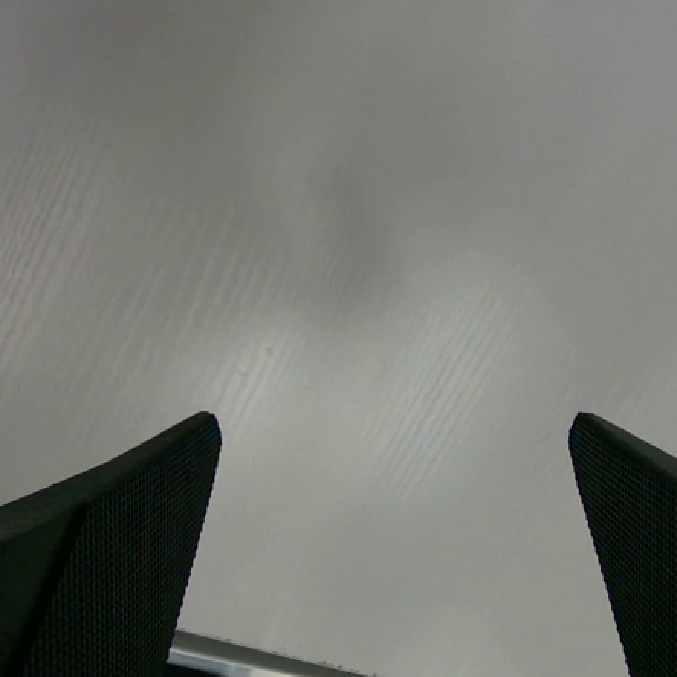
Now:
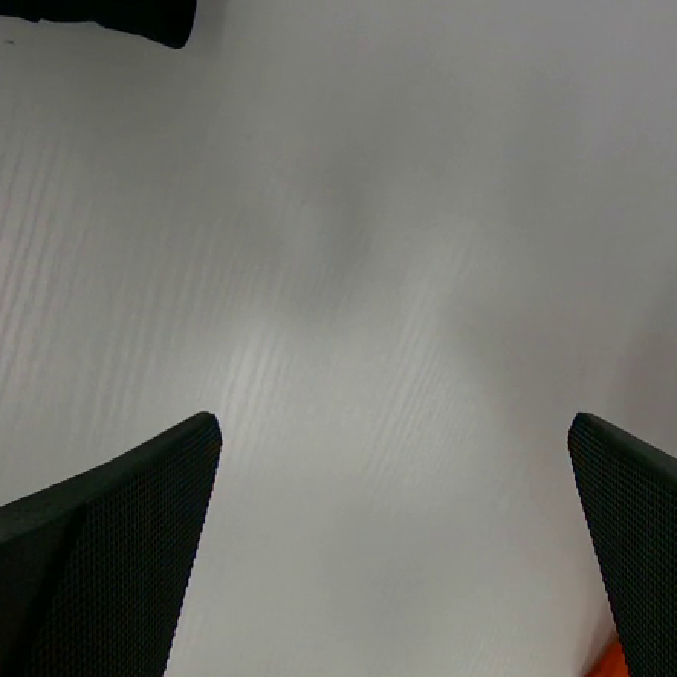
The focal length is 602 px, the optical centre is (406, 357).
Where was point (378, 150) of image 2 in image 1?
[533, 70]
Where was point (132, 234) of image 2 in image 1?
[293, 110]
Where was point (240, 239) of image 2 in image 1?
[392, 133]
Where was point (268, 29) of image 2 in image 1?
out of view
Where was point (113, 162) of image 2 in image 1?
[291, 35]
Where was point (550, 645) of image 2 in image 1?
[602, 607]
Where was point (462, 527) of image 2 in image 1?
[542, 468]
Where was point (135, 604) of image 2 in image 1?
on the gripper
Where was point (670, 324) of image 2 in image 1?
out of view
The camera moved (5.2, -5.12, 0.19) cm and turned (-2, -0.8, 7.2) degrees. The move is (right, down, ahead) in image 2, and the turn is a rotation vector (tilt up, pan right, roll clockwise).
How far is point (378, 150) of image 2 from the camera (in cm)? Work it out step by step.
In image 1: (533, 70)
Lens distortion: small
Without the rotation = (533, 70) rotated by (2, 0.8, -7.2) degrees = (505, 28)
Shift in x = 505 − 378 = 127 px
Pixels from centre = 505 − 406 = 99 px
Depth = (focal length × move right − pixels from centre × move ahead) ÷ shift = (602 × 5.2 − 99 × 0.19) ÷ 127 = (3130.4 − 18.81) ÷ 127 = 3111.59 ÷ 127 = 24.5 cm
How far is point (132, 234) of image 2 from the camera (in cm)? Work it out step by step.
In image 1: (293, 110)
Lens distortion: small
Without the rotation = (293, 110) rotated by (2, 0.8, -7.2) degrees = (268, 102)
Shift in x = 268 − 132 = 136 px
Pixels from centre = 268 − 406 = -138 px
Depth = (focal length × move right − pixels from centre × move ahead) ÷ shift = (602 × 5.2 − (-138) × 0.19) ÷ 136 = (3130.4 − (-26.22)) ÷ 136 = 3156.62 ÷ 136 = 23.2 cm
